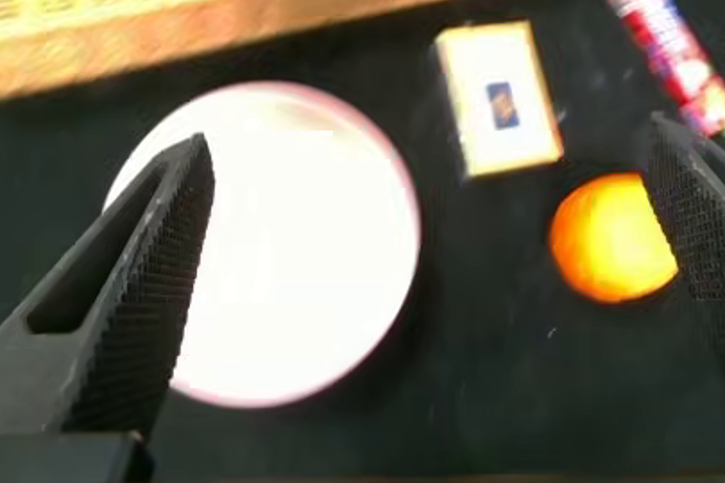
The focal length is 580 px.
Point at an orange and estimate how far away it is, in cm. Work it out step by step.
Position in the image: (614, 258)
Opposite edges: (583, 186), (631, 298)
Apparent size = √((631 − 583)² + (298 − 186)²) = 122 px
Actual size ≈ 6.7 cm
Depth = focal length × actual size / apparent size = 580 × 6.7 / 122 = 31.9 cm
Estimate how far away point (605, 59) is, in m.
0.409
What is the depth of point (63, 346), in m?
0.073
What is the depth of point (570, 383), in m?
0.351
